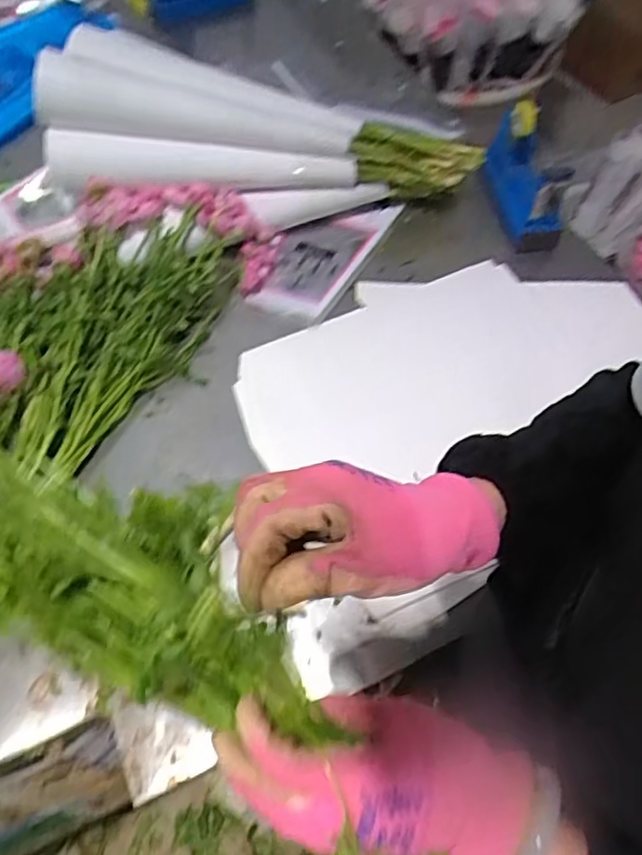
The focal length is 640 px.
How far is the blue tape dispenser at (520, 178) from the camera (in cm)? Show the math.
Opposite edges: (509, 110), (545, 251)
Actual size ≈ 20.8 cm
Apparent size = √((545 − 509)² + (251 − 110)²) = 146 px
Distance = focal length × actual size / apparent size = 640 × 20.8 / 146 = 91.2 cm
